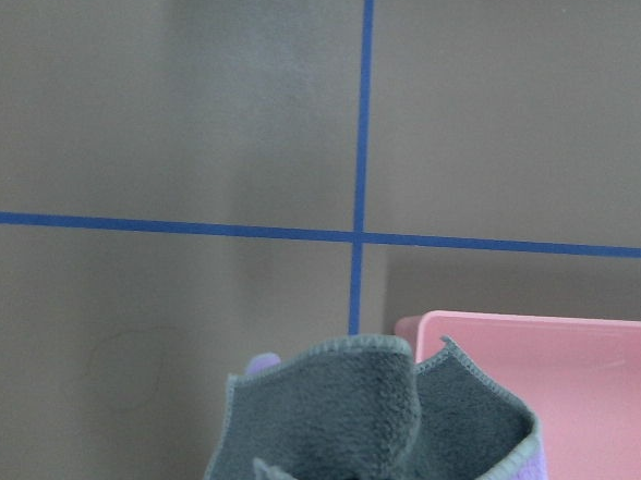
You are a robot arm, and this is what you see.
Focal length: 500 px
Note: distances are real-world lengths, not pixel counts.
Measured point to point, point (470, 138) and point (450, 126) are 2.3 centimeters apart.
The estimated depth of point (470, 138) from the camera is 50.1 centimeters.
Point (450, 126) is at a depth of 50.0 centimeters.
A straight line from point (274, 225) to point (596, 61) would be 38.5 centimeters long.
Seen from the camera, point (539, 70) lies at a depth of 51.9 centimeters.
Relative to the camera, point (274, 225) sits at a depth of 46.8 centimeters.
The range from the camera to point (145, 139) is 46.2 centimeters.
